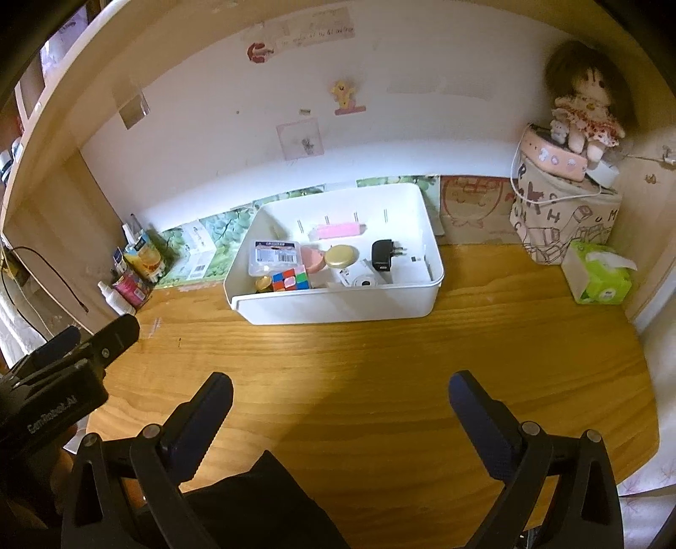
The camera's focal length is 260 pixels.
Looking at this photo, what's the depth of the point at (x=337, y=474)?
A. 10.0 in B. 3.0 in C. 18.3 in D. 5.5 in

A.

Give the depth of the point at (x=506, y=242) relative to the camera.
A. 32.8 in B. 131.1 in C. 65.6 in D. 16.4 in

D.

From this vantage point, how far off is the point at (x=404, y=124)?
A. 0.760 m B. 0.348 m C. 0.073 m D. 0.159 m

B.

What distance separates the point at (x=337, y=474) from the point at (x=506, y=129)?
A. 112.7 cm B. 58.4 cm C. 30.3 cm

B.

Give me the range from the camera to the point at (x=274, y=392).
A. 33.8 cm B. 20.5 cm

A.

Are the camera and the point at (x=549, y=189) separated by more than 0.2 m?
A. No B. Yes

B.

